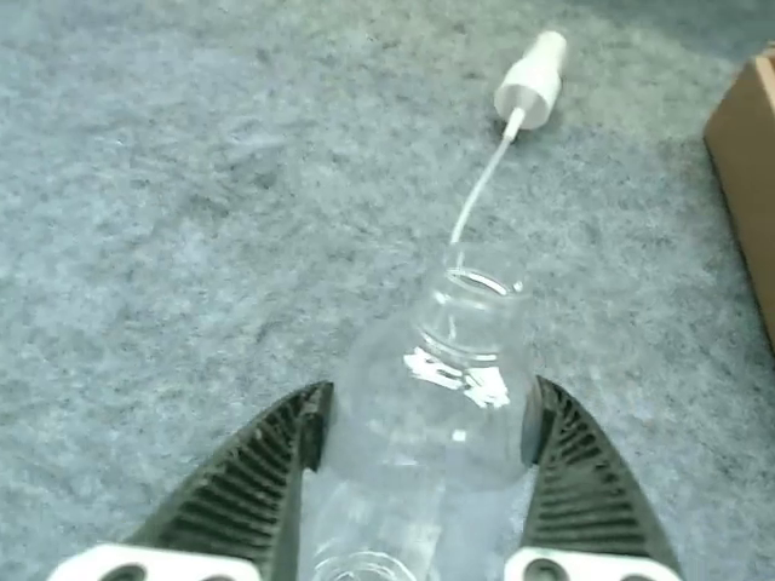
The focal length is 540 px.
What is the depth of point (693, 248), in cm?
21.0
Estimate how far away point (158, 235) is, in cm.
21.4
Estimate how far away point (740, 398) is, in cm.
18.9
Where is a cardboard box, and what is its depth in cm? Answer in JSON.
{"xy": [741, 127], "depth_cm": 20.2}
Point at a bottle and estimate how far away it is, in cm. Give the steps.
Pixel: (431, 442)
Edges: (335, 399), (533, 453)
Size in pixels = sqrt((533 - 335)^2 + (453 - 399)^2) = 205 px
Actual size ≈ 4.3 cm
Depth = focal length * actual size / size in pixels = 540 * 4.3 / 205 = 11.3 cm
